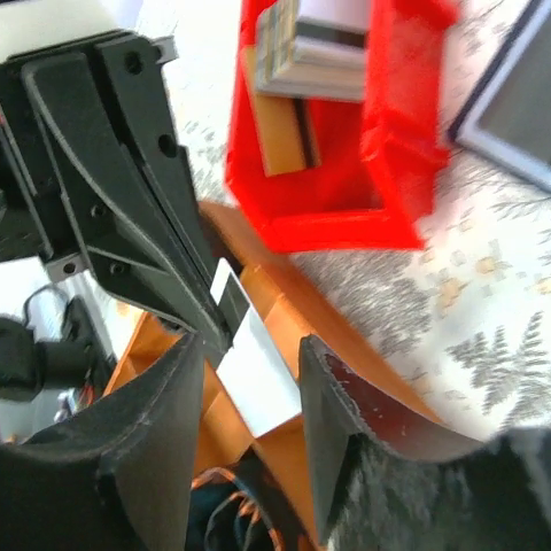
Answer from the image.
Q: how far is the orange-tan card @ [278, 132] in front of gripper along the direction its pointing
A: 21.6 cm.
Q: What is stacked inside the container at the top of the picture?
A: A stack of cards
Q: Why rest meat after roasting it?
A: Resting lets the juices settle so the meat stays moist when sliced.
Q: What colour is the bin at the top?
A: The bin at the top is bright red.
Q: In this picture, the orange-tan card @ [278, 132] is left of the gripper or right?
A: Right.
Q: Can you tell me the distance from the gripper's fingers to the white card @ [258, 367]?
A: 2.9 cm.
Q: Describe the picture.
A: Dark gripper fingers are close to a white card with a black stripe over an orange bin, with a red bin of cards nearby on a floral-patterned surface.
